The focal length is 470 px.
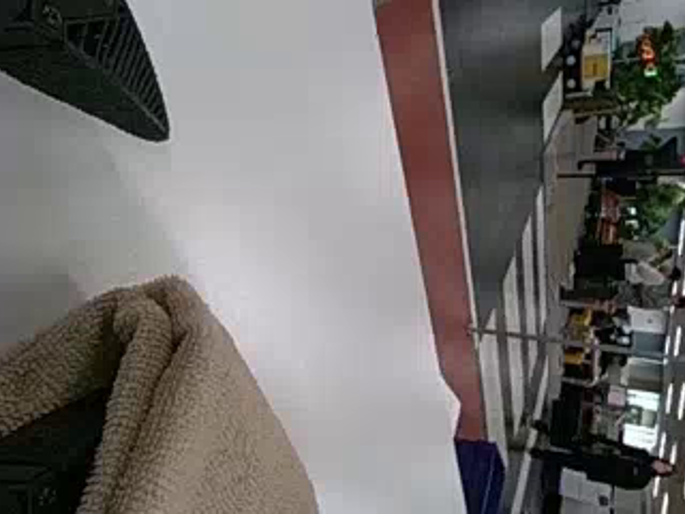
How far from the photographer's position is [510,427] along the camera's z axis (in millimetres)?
4931

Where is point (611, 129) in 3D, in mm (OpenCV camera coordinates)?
(4939, -2343, 8348)

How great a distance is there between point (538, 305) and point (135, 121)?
623.1 cm

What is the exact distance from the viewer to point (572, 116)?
7250 millimetres

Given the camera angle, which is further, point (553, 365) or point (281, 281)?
point (553, 365)

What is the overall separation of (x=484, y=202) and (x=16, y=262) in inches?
147.82

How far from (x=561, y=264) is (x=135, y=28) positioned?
7.72 metres

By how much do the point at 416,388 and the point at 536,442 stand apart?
685.8 centimetres

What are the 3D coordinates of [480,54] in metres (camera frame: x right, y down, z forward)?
(1.033, -1.512, 3.419)

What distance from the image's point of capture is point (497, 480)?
202.7cm

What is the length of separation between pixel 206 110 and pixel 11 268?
0.352 ft

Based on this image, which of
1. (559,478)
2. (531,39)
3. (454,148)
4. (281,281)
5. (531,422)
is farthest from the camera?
(559,478)

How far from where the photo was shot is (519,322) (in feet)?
16.17

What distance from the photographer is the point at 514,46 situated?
14.047ft

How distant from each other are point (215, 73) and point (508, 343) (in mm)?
4855

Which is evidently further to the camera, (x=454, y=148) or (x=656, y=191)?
(x=656, y=191)

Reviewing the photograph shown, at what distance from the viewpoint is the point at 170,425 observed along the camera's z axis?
0.439 ft

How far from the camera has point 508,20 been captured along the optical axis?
4.04 m

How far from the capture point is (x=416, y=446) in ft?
1.54

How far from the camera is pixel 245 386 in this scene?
0.17 meters

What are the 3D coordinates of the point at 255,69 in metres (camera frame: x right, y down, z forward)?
(-0.045, -0.098, 0.243)

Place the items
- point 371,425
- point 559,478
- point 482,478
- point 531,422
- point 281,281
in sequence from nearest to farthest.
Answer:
point 281,281 < point 371,425 < point 482,478 < point 531,422 < point 559,478
